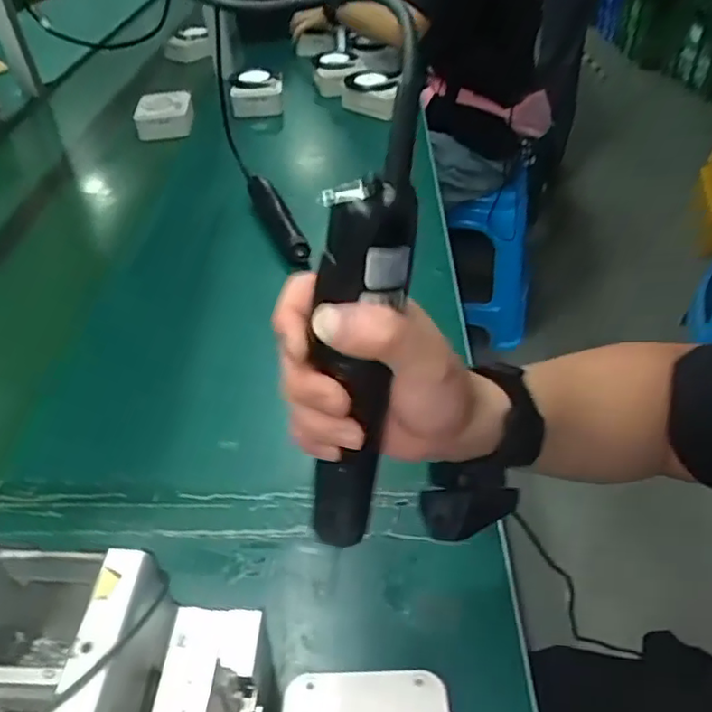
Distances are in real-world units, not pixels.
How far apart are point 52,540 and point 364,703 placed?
0.29 m

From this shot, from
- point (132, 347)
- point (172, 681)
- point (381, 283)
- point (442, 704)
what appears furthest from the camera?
point (132, 347)

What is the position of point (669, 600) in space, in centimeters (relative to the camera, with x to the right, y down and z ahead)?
(30.9, 24.0, 59.3)

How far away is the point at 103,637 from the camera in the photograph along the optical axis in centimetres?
29.3

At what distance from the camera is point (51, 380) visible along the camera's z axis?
119.4 centimetres

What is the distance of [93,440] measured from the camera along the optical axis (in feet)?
4.12

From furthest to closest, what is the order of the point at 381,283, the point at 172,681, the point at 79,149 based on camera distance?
1. the point at 79,149
2. the point at 172,681
3. the point at 381,283

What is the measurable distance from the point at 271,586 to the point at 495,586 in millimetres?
172

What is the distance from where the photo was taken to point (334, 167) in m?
1.20

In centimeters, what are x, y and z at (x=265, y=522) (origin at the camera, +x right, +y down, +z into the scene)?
(-7.6, 13.9, 50.5)

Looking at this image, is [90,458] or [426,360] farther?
[90,458]

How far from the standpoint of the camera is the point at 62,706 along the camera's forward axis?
0.27 metres

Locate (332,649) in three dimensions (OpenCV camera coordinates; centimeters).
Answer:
(-1.7, 21.1, 43.3)

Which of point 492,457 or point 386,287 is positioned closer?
point 386,287

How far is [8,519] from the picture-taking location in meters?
0.51

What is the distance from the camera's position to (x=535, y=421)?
345 mm

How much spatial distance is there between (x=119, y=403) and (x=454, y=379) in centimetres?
109.6

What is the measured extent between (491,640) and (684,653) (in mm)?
189

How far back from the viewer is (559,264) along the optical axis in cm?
171.3

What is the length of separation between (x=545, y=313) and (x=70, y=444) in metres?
1.27

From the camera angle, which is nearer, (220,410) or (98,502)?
(98,502)

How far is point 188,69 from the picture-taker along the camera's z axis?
1.57 m

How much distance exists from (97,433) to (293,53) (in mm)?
936
